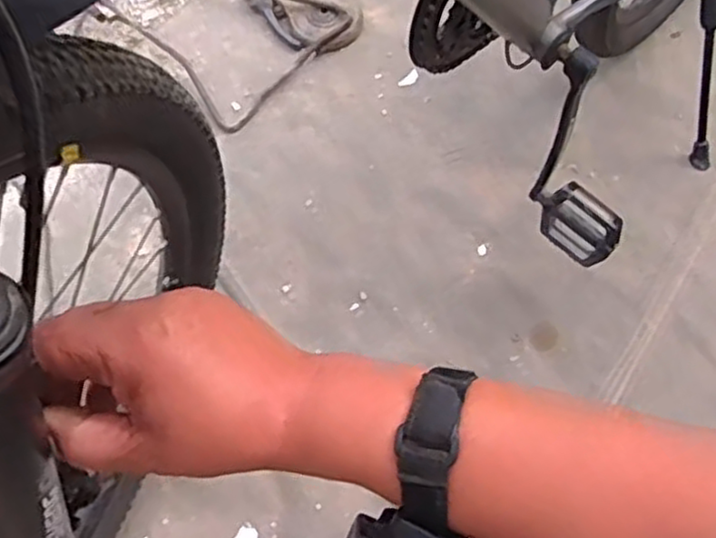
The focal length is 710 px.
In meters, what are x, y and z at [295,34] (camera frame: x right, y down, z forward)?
(-0.085, -0.337, 1.071)

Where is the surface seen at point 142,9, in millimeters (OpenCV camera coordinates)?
(-319, -391, 1156)

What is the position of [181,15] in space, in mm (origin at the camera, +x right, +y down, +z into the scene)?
(-259, -380, 1142)

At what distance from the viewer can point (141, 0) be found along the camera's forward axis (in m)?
1.172

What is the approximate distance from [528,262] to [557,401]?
1.944ft

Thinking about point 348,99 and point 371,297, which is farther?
point 348,99

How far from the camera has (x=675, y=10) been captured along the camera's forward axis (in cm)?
107.5

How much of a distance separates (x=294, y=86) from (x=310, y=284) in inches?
12.50

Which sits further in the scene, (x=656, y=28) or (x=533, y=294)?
(x=656, y=28)

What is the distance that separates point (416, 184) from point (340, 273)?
6.46 inches

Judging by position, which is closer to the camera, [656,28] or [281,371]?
[281,371]

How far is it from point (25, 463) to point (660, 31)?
3.487 ft

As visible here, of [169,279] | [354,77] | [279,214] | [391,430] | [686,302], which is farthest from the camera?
[354,77]

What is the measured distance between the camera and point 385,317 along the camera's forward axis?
856 millimetres

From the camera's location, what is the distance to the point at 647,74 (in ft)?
3.273

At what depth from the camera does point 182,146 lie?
0.492 meters

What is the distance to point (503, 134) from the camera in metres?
0.969

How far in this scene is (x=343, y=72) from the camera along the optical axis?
105.5 centimetres

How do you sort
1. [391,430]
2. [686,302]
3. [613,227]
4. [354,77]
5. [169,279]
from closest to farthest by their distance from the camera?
[391,430] < [169,279] < [613,227] < [686,302] < [354,77]

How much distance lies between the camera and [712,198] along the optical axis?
0.891 m

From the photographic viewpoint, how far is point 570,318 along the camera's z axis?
2.733 feet

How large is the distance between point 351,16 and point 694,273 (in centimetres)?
60.5

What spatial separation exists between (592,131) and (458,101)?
192 mm
